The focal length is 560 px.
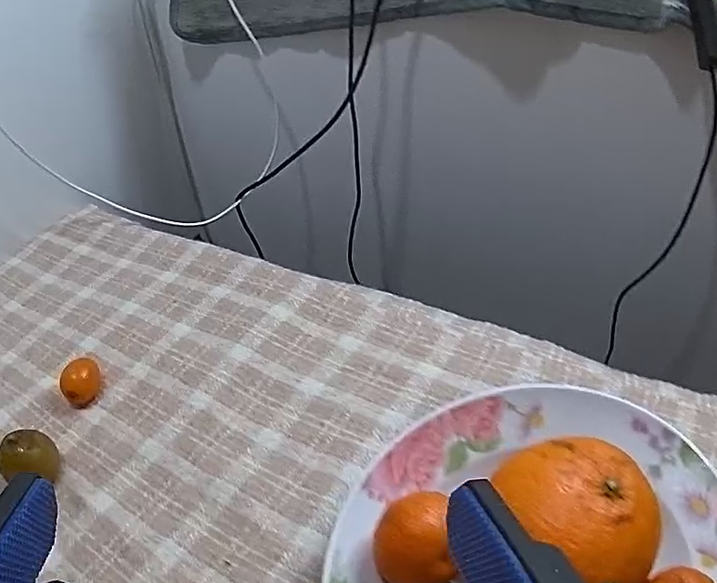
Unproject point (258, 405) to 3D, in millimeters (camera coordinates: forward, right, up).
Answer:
(289, -52, -60)

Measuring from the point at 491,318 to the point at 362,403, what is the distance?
269 millimetres

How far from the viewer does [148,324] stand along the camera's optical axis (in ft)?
1.12

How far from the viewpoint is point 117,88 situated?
49.0cm

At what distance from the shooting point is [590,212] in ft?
1.35

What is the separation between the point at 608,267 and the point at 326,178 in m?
0.27

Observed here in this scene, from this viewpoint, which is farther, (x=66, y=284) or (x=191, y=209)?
(x=191, y=209)

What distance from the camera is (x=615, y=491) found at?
0.560 feet

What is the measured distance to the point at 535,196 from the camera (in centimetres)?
43.0

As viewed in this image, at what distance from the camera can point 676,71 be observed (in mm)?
315

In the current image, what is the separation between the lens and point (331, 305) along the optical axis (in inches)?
13.66

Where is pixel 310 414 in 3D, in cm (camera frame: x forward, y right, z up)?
(28.4, -2.4, -6.3)

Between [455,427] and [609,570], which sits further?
[455,427]

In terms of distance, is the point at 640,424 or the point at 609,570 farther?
the point at 640,424

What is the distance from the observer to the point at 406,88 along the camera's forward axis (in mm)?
429

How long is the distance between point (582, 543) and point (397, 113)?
1.205ft

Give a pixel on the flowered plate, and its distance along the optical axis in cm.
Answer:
(435, 450), 23.2 cm

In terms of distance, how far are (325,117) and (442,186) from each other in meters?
0.12
